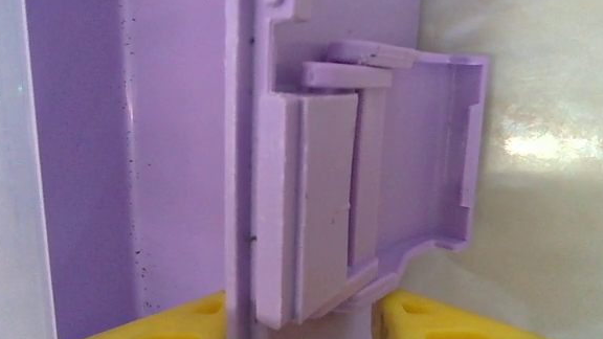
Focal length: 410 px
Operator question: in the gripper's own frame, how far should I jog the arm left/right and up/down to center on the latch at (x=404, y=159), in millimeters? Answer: 19 mm right / 34 mm up.
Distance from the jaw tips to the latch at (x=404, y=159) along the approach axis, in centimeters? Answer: ~0.7 cm.
